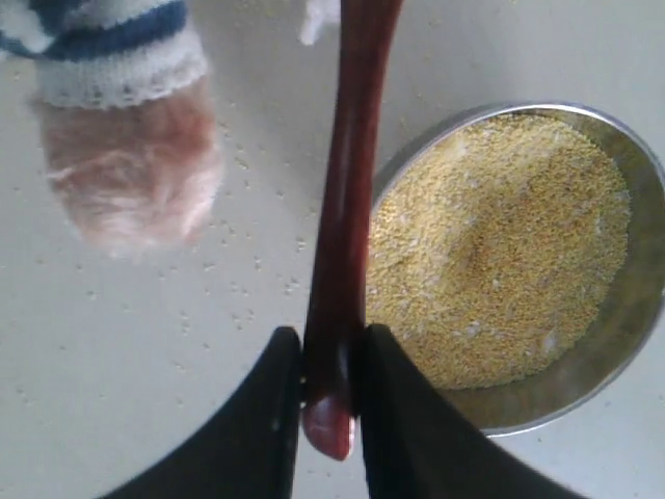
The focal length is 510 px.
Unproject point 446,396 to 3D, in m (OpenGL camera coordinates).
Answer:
(0.051, -0.075, -0.228)

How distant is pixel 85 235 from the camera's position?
0.143 m

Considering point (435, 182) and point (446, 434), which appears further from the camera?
point (435, 182)

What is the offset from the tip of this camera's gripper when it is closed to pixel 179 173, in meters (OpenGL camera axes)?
(-0.041, 0.047, -0.022)

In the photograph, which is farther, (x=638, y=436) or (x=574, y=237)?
(x=638, y=436)

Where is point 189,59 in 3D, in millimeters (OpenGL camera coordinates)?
(-40, 47, -145)

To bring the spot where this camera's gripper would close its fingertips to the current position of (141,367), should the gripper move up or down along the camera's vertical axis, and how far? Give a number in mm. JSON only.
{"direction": "down", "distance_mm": 36}

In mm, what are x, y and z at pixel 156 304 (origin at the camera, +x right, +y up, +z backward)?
(-83, -37, -246)

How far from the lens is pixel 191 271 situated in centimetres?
24.5

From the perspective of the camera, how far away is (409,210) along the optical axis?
0.199m

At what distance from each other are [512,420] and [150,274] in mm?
174

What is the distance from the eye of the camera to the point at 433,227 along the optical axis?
21.0 centimetres

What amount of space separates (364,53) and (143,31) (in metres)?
0.064

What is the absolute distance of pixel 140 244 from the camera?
14.6cm

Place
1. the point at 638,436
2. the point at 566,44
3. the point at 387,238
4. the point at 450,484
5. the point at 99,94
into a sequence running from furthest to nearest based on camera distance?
1. the point at 638,436
2. the point at 566,44
3. the point at 387,238
4. the point at 99,94
5. the point at 450,484

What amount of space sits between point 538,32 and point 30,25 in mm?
214

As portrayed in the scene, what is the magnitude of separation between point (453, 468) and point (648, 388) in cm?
30.7

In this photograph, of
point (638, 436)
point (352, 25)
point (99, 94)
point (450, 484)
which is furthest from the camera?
point (638, 436)

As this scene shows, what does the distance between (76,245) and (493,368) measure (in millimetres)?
197

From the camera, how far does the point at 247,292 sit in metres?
0.252

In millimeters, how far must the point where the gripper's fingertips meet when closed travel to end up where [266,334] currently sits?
144

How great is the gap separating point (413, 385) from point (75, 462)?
0.236m

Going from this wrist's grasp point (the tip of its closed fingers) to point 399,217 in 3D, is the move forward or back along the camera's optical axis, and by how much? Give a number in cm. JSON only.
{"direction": "forward", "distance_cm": 7.8}

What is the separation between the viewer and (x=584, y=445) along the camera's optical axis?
0.312m

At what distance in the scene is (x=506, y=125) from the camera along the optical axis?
201 mm

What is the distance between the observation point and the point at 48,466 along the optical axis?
255mm

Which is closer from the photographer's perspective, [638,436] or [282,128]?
[282,128]
